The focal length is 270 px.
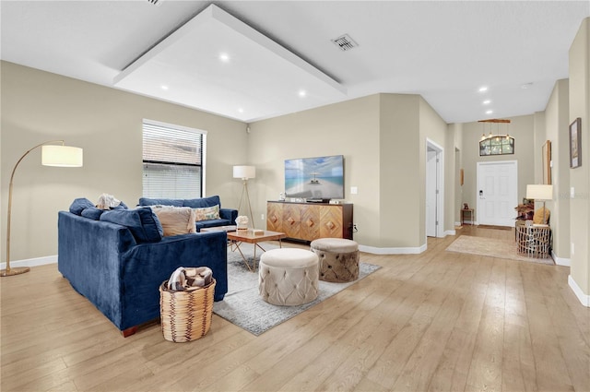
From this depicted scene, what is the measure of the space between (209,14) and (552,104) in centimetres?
535

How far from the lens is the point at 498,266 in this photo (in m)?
4.00

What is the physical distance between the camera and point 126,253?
2018 mm

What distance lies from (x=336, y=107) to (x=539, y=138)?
412 centimetres

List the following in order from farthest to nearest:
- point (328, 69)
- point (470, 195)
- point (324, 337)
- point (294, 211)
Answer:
point (470, 195)
point (294, 211)
point (328, 69)
point (324, 337)

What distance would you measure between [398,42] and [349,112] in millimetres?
2019

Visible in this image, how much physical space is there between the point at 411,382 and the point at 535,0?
3.18 m

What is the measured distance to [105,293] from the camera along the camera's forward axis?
7.16 ft

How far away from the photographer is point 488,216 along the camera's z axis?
8078 mm

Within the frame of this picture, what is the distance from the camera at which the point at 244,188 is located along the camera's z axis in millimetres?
6770

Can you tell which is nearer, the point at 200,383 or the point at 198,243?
the point at 200,383

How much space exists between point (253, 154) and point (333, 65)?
141 inches

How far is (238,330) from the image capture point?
213 centimetres

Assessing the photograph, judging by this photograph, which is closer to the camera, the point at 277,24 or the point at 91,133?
the point at 277,24

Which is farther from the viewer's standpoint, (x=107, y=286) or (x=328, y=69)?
(x=328, y=69)

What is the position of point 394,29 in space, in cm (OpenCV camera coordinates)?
(102, -170, 282)

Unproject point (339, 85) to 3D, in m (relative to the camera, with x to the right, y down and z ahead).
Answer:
(0.70, -1.73, 4.28)

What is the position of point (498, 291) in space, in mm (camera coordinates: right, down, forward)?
(2228, 1041, 3008)

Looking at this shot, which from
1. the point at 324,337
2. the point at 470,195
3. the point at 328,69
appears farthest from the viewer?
the point at 470,195

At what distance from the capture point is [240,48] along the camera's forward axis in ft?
9.62

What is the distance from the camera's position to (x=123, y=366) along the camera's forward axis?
1692mm

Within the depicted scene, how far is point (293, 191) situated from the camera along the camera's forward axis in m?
5.91

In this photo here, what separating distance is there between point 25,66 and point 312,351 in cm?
514
